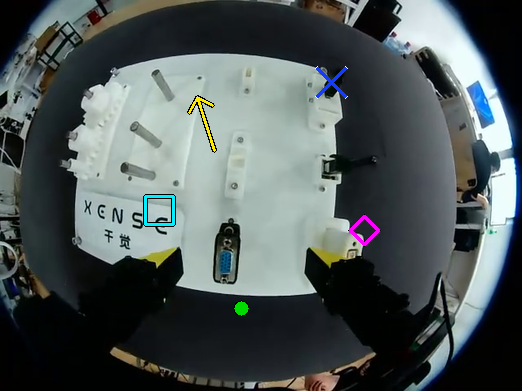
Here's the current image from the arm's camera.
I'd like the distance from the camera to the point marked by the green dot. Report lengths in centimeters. ~14.4 cm
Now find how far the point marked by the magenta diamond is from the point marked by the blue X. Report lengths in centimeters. ~15.9 cm
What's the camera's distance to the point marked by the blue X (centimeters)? ~11.8 cm
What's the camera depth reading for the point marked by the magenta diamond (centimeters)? ~16.1 cm
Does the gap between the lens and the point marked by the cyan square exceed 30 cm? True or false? false
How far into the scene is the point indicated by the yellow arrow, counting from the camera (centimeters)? ~14.3 cm
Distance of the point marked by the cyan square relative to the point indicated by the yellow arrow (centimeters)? ~11.2 cm
